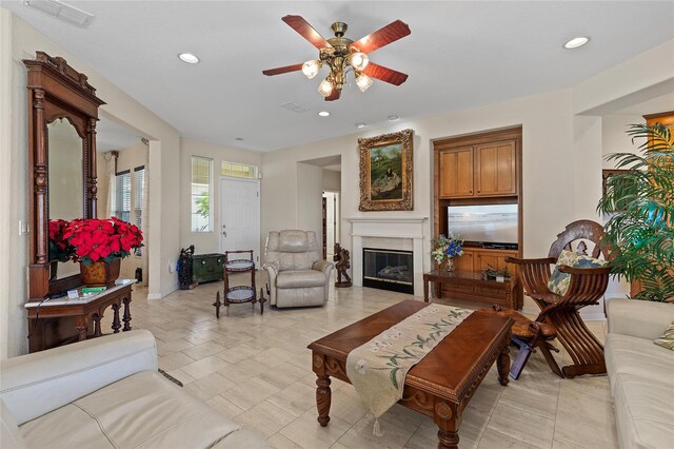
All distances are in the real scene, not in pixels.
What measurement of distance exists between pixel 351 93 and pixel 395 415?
3.40 m

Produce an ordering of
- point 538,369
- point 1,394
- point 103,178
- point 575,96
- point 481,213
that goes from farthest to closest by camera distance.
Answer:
1. point 103,178
2. point 481,213
3. point 575,96
4. point 538,369
5. point 1,394

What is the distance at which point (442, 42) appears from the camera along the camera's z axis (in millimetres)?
2652

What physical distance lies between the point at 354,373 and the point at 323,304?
266cm

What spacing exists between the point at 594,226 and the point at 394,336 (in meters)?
2.36

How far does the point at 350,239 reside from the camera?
18.7ft

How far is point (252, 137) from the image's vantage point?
5789 millimetres

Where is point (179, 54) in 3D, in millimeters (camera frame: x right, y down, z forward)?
(-1476, -1594, 2812)

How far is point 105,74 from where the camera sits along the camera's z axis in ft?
10.5

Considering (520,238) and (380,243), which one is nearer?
(520,238)

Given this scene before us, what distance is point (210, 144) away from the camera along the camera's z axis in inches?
244

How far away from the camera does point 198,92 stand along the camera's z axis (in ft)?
12.1

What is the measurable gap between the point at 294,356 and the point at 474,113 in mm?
3987

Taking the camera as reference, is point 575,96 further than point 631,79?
Yes

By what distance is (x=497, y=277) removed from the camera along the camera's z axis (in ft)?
12.6

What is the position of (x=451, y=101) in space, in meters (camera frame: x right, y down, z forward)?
(1.55, -1.66, 4.07)

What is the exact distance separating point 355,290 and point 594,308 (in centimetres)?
324

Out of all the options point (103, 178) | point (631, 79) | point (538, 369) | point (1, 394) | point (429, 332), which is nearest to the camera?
point (1, 394)

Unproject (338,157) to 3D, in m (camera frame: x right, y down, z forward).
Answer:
(0.03, -1.35, 6.05)

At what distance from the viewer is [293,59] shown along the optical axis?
2932 millimetres

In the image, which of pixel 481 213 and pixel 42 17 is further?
pixel 481 213

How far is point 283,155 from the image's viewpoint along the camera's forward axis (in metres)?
6.71

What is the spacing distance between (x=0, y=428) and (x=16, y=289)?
6.24 ft
